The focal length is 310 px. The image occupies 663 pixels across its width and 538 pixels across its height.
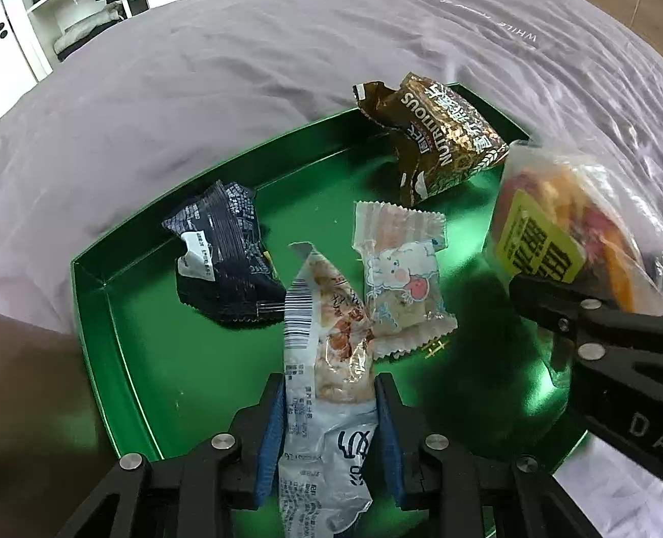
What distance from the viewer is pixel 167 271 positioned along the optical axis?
0.535 ft

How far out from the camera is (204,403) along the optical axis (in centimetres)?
13.2

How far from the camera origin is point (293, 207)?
179 millimetres

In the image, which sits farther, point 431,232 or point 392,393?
point 431,232

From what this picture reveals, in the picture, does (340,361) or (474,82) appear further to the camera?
(474,82)

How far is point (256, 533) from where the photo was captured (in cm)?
10.2

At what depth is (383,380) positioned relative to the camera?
103mm

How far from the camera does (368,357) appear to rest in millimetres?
109

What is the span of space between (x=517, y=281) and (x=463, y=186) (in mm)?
95

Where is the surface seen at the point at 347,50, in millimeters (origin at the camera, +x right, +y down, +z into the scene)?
(15, -212, 250)

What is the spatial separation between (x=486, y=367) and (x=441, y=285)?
0.157 ft

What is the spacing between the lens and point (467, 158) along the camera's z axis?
0.156m

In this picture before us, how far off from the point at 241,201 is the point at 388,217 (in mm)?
72

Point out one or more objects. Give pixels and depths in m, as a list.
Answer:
- brown oat packet (437, 137): 0.152 m
- small white candy packet (402, 284): 0.132 m
- green tray (122, 356): 0.140 m
- dark blue packet (219, 260): 0.131 m

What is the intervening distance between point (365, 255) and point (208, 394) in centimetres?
9.9

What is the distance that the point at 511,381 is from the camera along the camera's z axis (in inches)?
5.14

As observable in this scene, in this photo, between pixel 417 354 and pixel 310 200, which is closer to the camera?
pixel 417 354

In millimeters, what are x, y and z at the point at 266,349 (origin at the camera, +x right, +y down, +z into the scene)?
(-31, 38, 144)
